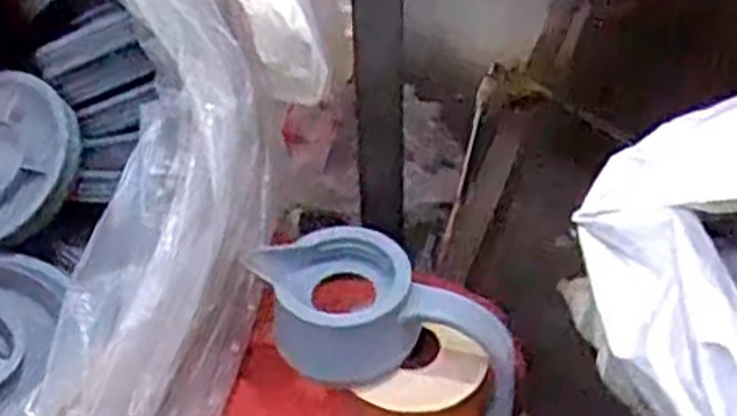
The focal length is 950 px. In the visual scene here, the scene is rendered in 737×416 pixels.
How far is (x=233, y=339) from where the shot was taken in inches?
24.67

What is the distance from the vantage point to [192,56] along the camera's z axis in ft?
1.909

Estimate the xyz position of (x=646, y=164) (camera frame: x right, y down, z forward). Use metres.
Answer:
(0.202, -0.032, 0.701)

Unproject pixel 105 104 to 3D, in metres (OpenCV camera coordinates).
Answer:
(-0.192, -0.076, 0.692)

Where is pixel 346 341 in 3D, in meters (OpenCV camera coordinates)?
(-0.014, 0.082, 0.585)

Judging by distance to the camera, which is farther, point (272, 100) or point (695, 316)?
point (272, 100)

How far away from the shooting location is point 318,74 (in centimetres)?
122.9

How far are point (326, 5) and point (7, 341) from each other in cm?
72.8

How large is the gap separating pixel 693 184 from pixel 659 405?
0.526 ft

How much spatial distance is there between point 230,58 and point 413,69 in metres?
0.860

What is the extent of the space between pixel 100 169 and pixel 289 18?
2.070 feet

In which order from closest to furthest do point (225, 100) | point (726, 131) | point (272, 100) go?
point (225, 100)
point (726, 131)
point (272, 100)

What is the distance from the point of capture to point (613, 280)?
0.696 metres

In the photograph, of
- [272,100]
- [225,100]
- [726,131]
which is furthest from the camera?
[272,100]

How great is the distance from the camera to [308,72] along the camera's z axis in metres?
1.231

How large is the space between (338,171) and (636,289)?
0.648 metres

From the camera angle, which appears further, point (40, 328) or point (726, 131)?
point (726, 131)

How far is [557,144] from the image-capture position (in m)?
1.270

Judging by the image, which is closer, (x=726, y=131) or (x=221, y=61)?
(x=221, y=61)

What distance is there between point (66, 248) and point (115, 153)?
0.084 metres

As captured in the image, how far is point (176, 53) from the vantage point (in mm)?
590

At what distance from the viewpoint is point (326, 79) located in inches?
48.43

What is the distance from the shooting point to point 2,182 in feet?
2.282
